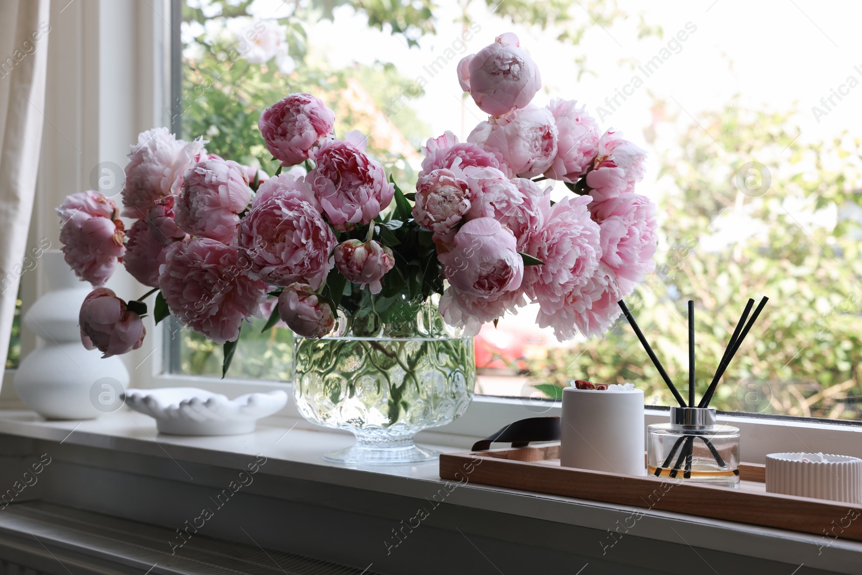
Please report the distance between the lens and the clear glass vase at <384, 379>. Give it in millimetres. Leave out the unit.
1101
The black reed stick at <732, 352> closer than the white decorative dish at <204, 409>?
Yes
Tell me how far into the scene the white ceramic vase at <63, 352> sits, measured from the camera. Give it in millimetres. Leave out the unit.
1463
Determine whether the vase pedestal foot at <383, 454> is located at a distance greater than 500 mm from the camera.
Yes
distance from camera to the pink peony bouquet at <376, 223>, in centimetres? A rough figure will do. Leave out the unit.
99
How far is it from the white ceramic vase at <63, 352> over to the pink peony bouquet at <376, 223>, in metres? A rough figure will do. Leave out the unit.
0.65
